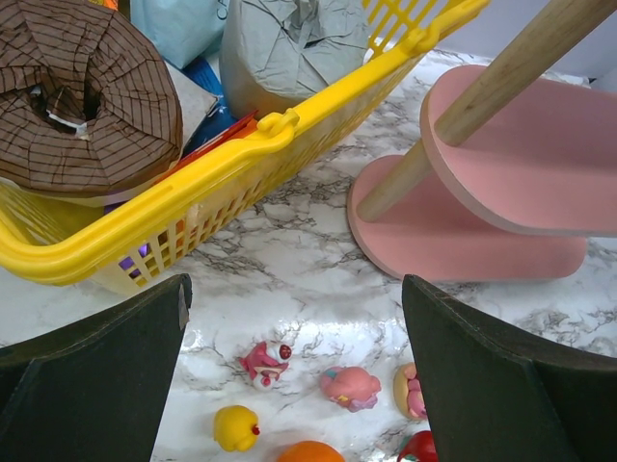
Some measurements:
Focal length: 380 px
A horizontal scan of the image sees the pink toy at (350, 387) before the wooden post at (564, 21). At which edge, right or left, does the scan finish?
Options: right | left
right
If a detector's box slid from the wooden post at (564, 21) onto the pink toy at (350, 387) by mistake, did it slide right or left?
Options: right | left
left
Turn the image upside down: which of the pink toy at (350, 387) or the wooden post at (564, 21) would now appear lower?
Options: the pink toy | the wooden post
the wooden post
